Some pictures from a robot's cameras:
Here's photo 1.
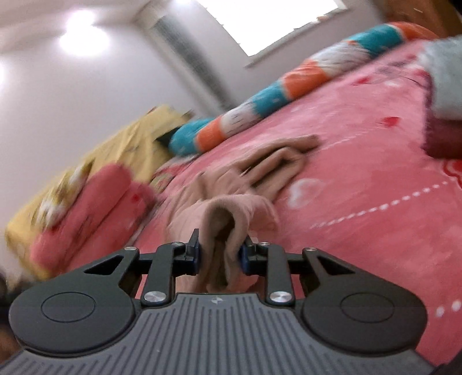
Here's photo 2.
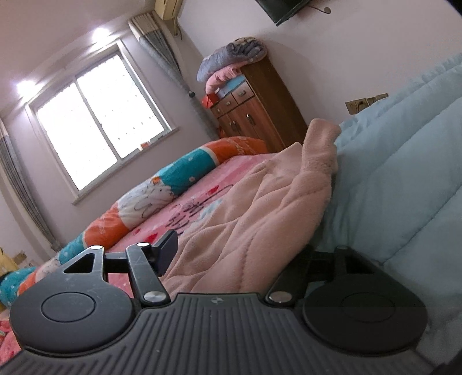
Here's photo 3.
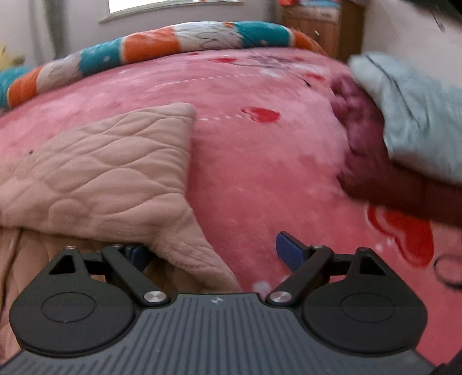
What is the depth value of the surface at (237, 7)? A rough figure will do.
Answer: 6 feet
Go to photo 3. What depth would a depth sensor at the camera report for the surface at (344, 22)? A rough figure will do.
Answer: 3 feet
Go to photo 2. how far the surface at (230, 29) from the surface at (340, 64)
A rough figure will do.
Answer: 3 feet
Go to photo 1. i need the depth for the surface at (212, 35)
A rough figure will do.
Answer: 7 feet
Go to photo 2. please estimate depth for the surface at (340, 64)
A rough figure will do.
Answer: 3 feet
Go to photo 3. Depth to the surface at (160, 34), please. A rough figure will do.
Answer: 2 feet
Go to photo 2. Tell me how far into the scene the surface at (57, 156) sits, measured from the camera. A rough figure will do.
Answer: 6 feet
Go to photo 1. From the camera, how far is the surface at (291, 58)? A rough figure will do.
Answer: 6 feet
